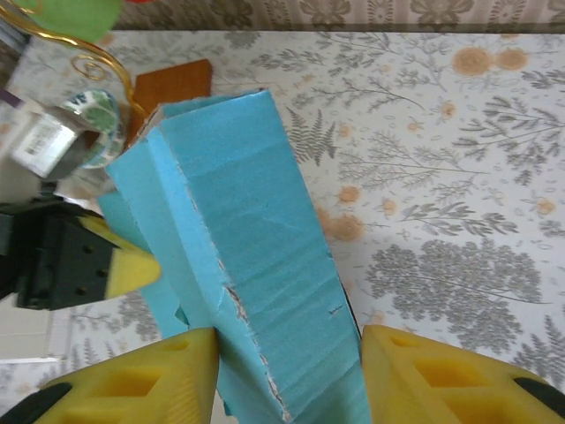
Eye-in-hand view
From where this photo was taken, how far away is the tape roll at <96, 115>, in cm? Answer in JSON. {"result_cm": 50.3}
Is point <214, 274> less than 15 centimeters away from where the picture was taken? Answer in JSON. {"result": true}
What is the depth value of point <118, 122>, in cm? Answer in JSON. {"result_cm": 45.8}
Looking at this photo, what's the depth of point <33, 132>, in cm? Answer in JSON. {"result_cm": 20.3}
